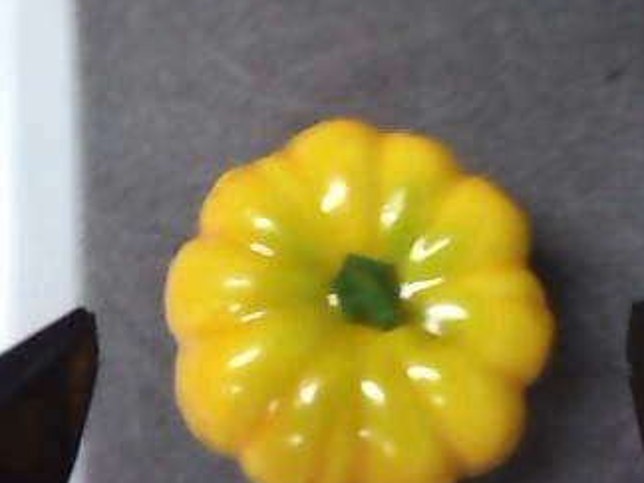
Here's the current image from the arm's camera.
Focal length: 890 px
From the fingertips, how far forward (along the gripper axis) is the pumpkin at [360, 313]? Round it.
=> 3 cm
